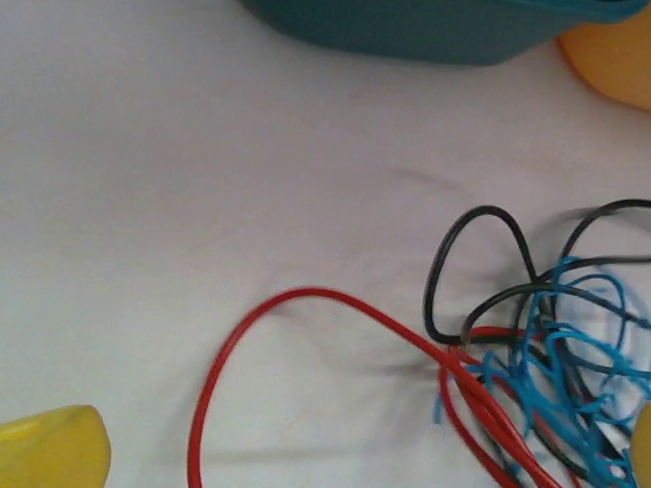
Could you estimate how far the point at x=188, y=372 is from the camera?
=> 5.9 inches
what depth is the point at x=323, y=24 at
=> 6.5 inches
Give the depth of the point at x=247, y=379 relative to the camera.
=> 6.2 inches
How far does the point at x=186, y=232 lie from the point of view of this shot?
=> 6.2 inches
